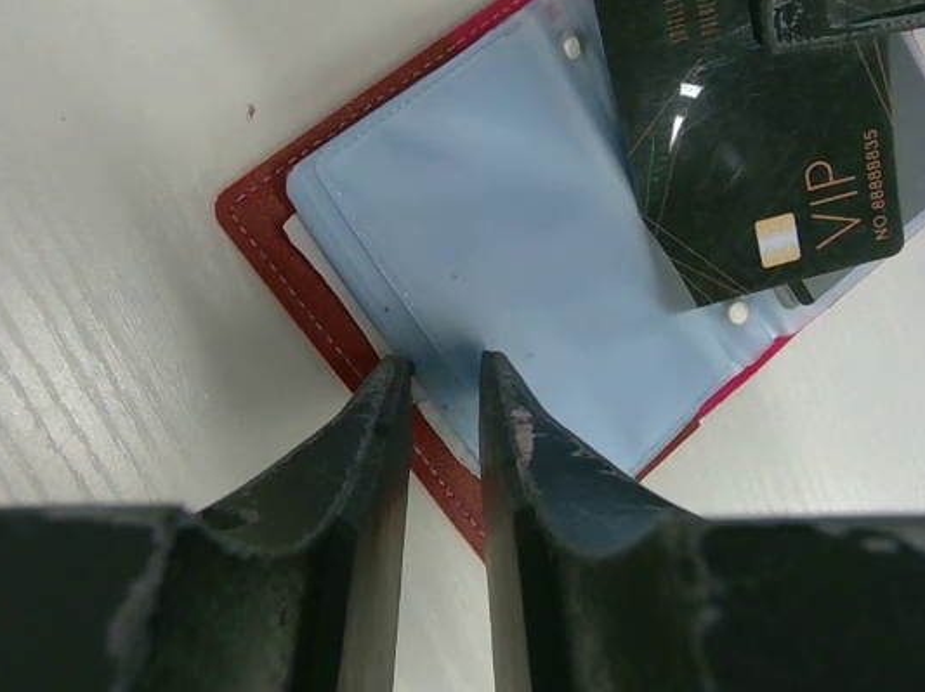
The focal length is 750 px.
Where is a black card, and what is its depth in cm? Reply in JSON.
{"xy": [755, 129], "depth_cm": 15.5}
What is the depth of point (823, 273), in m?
0.165
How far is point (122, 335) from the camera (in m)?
0.139
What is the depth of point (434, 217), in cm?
14.8
